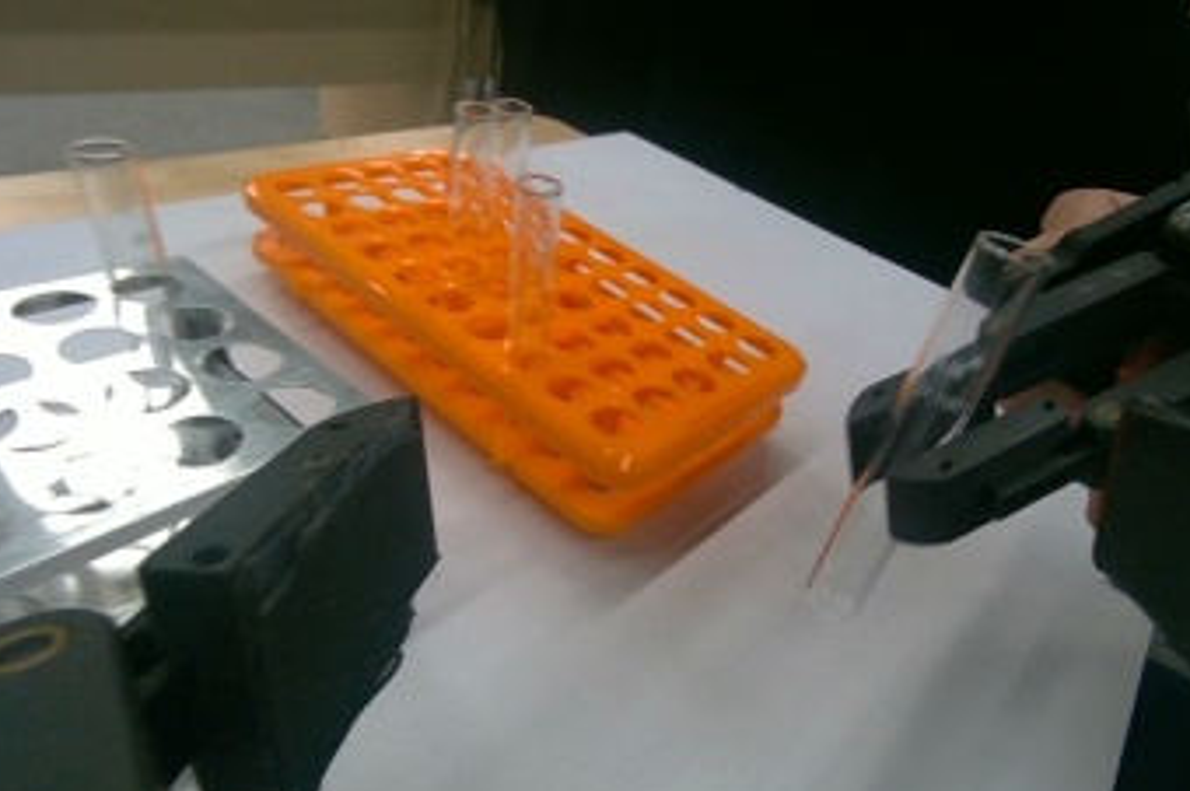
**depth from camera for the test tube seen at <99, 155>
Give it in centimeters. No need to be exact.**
About 20 centimeters from the camera.

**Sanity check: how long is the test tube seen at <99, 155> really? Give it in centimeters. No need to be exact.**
Maybe 4 centimeters.

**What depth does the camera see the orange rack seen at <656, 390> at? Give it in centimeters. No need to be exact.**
It's 28 centimeters away.

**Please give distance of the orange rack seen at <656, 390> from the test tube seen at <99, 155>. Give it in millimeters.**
Just about 177 millimeters.

